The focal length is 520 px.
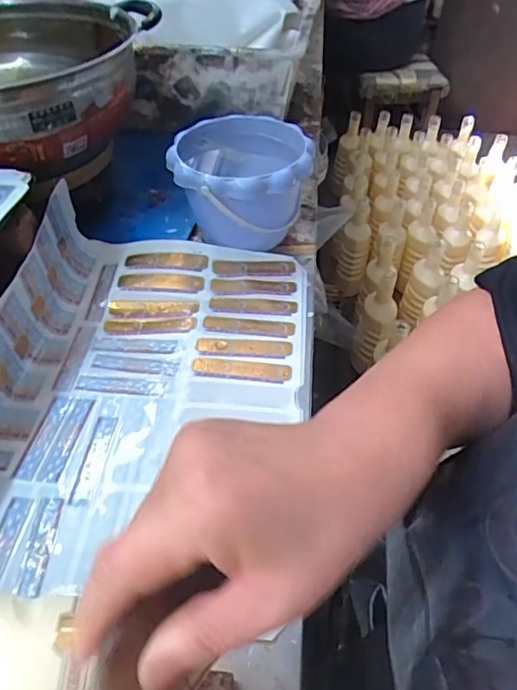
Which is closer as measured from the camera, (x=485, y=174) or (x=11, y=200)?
(x=11, y=200)

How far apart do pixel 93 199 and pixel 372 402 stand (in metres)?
0.489

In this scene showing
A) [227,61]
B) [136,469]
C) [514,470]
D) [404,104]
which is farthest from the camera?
[404,104]

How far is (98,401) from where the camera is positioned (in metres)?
0.466

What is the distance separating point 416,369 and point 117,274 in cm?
38.7

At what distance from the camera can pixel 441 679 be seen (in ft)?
0.687

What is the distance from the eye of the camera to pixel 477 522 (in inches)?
8.71

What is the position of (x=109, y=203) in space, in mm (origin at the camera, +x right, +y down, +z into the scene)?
(-183, -173, 642)

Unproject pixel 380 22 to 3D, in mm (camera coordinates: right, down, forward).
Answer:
(461, -1215, 1973)

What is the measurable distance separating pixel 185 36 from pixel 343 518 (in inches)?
38.62

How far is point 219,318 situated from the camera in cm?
53.8

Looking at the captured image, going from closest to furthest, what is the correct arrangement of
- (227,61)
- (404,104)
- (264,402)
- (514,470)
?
(514,470) → (264,402) → (227,61) → (404,104)

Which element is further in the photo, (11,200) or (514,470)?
(11,200)

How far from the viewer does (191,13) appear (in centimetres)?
88.3

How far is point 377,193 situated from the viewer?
4.857ft

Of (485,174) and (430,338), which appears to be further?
(485,174)

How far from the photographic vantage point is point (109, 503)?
39.8cm

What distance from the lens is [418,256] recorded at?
1320mm

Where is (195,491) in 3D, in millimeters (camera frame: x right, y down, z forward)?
(-22, 51, 181)

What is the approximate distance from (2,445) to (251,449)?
0.314m

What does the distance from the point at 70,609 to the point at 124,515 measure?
0.156 metres

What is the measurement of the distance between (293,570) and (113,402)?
0.310 m

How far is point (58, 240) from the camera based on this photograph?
531 millimetres
